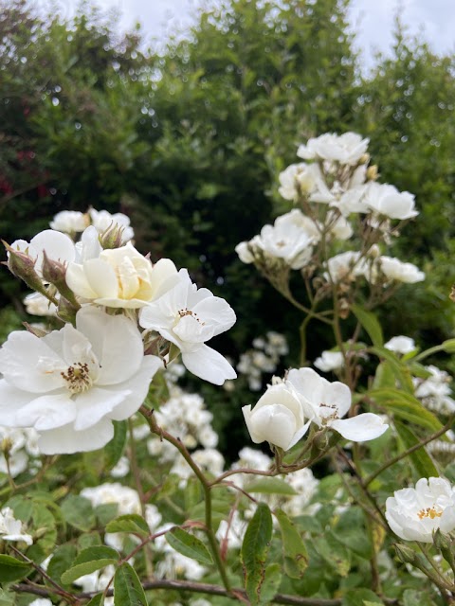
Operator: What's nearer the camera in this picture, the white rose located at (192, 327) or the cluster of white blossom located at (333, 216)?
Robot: white rose
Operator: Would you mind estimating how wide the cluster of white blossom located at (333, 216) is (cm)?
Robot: 12.2
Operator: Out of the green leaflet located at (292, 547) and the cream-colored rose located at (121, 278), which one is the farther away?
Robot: green leaflet
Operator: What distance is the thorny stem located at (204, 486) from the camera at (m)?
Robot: 0.353
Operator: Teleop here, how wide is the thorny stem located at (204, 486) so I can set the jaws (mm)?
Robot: 3
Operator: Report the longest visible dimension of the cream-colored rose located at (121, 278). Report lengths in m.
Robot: 0.043
